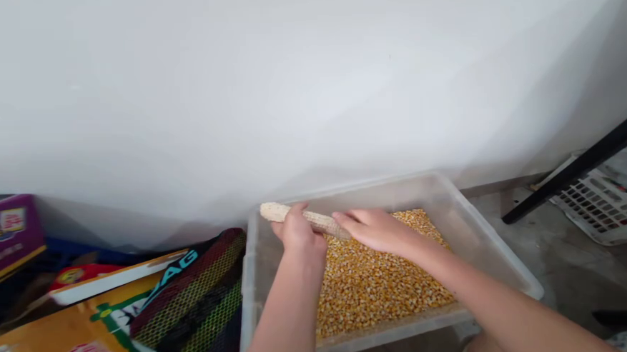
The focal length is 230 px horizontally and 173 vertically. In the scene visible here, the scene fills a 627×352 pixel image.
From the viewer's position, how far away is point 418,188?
0.611 metres

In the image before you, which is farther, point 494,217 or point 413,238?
point 494,217

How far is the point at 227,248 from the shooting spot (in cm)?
58.6

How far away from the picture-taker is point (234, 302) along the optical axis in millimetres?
527

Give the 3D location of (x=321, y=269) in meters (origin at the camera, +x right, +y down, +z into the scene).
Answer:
(0.013, 0.159, 0.296)

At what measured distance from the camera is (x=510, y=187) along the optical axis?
72.0cm

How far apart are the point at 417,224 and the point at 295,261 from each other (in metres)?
0.537

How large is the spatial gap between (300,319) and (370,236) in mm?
137

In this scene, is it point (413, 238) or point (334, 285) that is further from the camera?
point (334, 285)

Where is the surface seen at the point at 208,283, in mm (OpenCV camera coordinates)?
(-205, 293, 525)

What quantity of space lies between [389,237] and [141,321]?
19.29 inches

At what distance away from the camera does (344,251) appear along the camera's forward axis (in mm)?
635

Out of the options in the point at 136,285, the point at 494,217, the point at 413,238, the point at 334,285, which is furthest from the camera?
the point at 494,217

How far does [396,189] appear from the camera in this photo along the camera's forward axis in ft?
1.972

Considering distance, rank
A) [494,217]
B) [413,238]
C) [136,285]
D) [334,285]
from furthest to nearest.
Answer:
[494,217] → [334,285] → [136,285] → [413,238]

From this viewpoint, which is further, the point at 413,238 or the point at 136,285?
the point at 136,285

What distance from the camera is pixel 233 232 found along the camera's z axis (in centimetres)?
61.7

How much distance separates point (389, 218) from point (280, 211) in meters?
0.176

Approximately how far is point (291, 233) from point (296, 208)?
6.0 centimetres

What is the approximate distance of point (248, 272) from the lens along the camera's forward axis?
481 mm

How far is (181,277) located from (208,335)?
5.83 inches

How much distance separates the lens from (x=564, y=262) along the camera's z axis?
0.555 meters

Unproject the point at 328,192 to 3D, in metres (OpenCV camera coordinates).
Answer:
(0.040, 0.054, 0.552)
